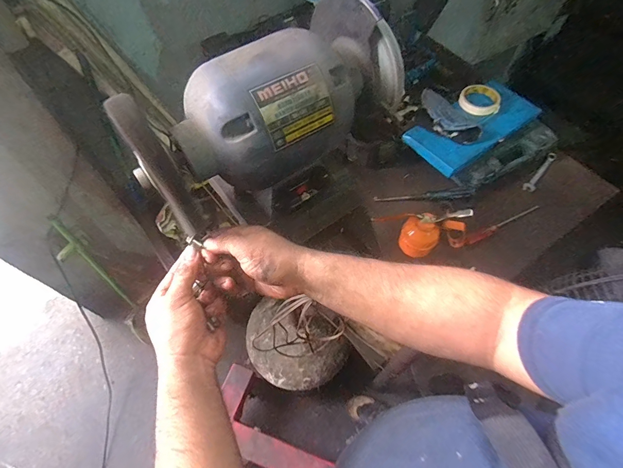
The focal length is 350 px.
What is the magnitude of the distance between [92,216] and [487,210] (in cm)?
119.5

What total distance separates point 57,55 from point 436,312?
42.39 inches

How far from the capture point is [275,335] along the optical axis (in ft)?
4.05

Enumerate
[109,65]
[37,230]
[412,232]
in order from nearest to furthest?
[412,232]
[109,65]
[37,230]

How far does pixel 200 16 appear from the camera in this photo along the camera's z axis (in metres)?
1.07

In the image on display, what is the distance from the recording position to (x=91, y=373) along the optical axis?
4.999ft

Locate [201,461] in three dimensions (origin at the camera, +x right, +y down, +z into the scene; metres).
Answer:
(-0.094, 0.194, 0.296)

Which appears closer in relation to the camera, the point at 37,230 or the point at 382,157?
the point at 382,157

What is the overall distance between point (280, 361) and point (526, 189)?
36.57 inches

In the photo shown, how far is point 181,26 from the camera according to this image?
1070 millimetres

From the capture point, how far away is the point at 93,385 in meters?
1.50

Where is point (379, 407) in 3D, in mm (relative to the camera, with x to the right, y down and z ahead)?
(268, 682, 1357)

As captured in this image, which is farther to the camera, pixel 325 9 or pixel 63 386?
pixel 63 386

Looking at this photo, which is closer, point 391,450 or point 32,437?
point 391,450

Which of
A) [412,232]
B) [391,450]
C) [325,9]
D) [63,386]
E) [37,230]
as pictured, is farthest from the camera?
[63,386]

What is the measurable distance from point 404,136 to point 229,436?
0.73 meters

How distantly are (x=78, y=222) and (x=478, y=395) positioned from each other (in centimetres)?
122.7

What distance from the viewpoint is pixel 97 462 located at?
53.64 inches

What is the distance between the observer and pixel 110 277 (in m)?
1.29

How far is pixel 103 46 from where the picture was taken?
3.092 feet

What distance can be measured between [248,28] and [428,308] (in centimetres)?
115.4

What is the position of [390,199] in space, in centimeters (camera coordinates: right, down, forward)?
(18.9, -8.4, 83.3)

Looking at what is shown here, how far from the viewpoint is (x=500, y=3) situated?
130.1 cm
